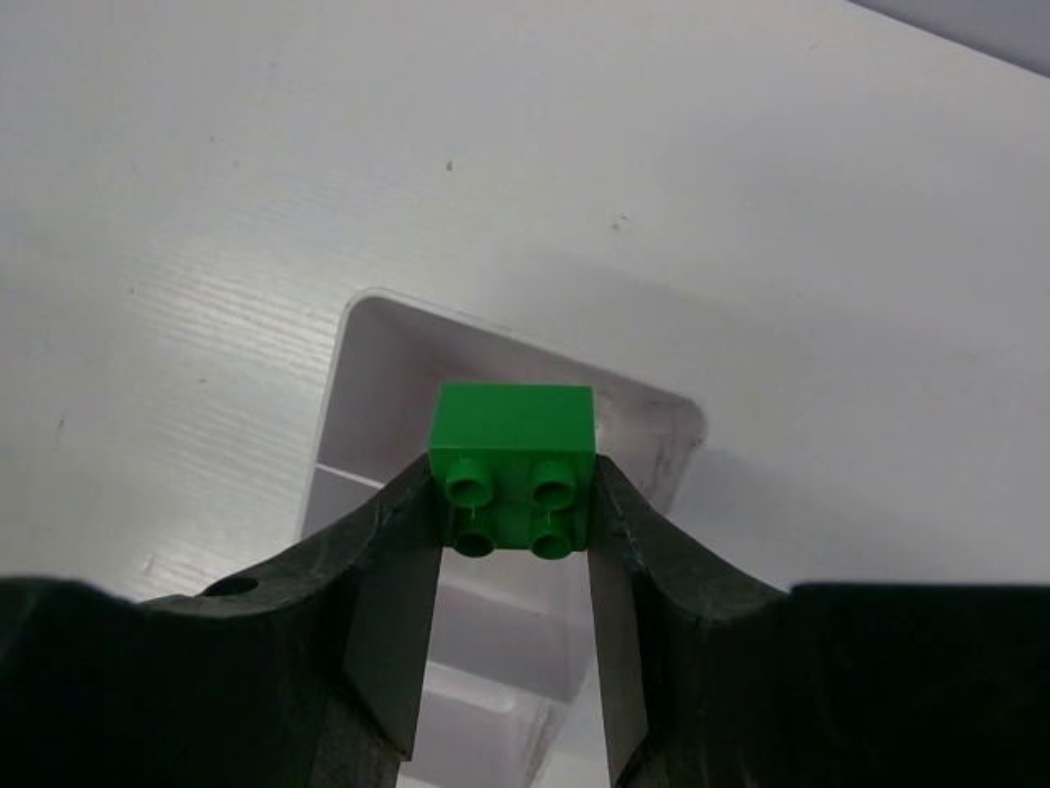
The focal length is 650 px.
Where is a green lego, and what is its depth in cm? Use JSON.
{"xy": [512, 447], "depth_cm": 13.1}
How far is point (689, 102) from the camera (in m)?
0.304
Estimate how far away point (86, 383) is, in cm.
28.0
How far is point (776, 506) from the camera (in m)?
0.298
